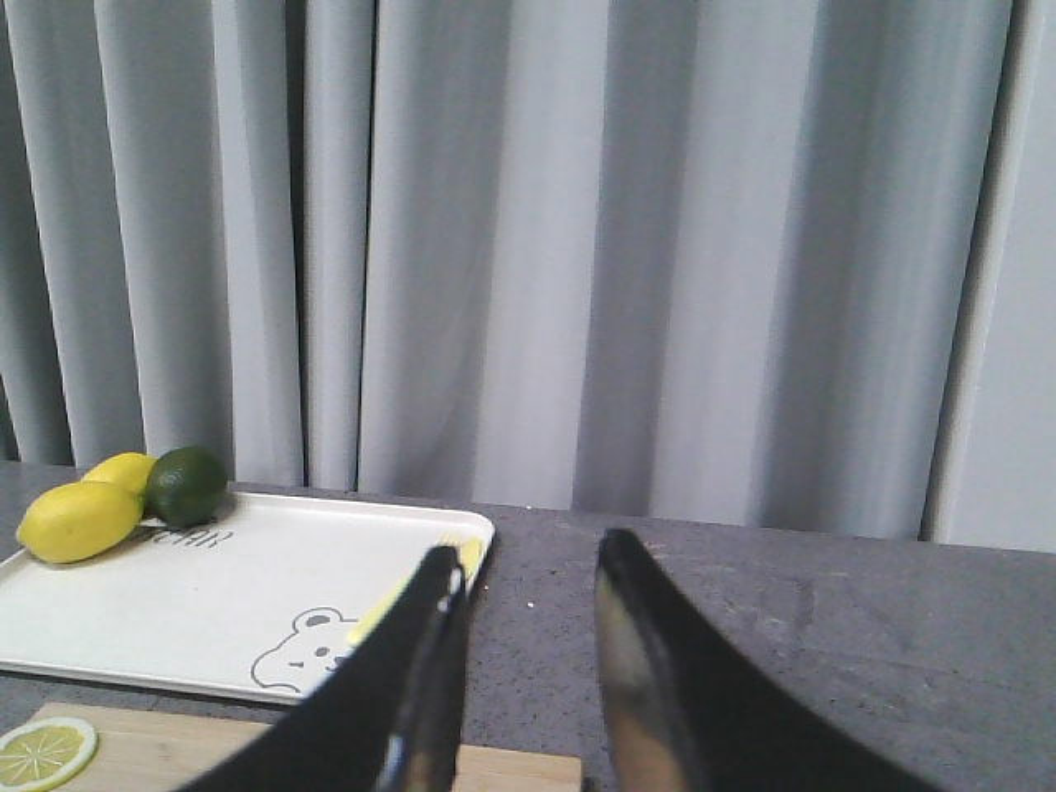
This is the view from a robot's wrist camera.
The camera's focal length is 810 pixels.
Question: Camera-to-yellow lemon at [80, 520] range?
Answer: It's about 0.651 m away.

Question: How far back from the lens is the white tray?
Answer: Estimated at 0.619 m.

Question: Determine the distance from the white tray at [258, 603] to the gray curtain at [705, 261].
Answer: Around 0.472 m.

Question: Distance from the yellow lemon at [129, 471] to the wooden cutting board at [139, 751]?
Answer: It's about 0.324 m.

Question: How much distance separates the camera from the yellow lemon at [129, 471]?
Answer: The camera is 0.724 m from the yellow lemon at [129, 471].

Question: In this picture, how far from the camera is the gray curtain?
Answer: The depth is 0.736 m.

